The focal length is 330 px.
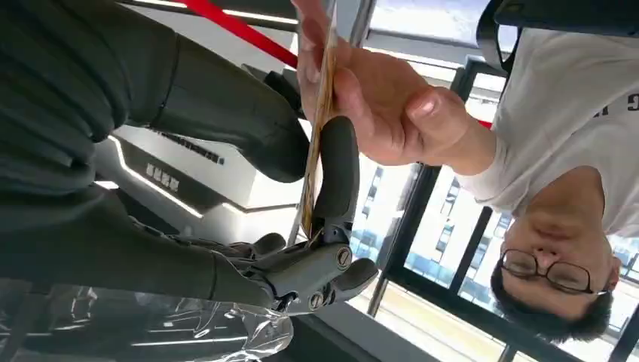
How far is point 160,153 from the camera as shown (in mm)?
4088

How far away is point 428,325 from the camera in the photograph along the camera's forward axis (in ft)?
11.590

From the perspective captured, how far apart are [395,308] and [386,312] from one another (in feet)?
0.444

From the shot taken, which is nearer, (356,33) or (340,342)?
(356,33)

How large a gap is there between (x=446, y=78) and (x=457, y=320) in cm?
253.6

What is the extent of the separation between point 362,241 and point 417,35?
2281mm

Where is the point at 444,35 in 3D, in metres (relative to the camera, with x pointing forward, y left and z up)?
(2.980, -1.148, 1.359)

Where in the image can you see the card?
(319, 113)

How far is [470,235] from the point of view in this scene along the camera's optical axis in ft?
10.863

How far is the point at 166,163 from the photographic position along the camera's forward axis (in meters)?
4.028

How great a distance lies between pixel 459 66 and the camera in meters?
3.275

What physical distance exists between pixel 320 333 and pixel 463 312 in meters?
1.489

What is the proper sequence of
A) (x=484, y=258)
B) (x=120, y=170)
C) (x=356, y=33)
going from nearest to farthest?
(x=356, y=33) → (x=484, y=258) → (x=120, y=170)

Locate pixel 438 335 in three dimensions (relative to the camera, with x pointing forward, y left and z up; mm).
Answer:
(3482, -1268, -1631)

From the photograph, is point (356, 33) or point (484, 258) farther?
point (484, 258)

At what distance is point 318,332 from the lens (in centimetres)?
345.2

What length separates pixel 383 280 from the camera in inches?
147.81

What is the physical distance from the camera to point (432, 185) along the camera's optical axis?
11.289 feet
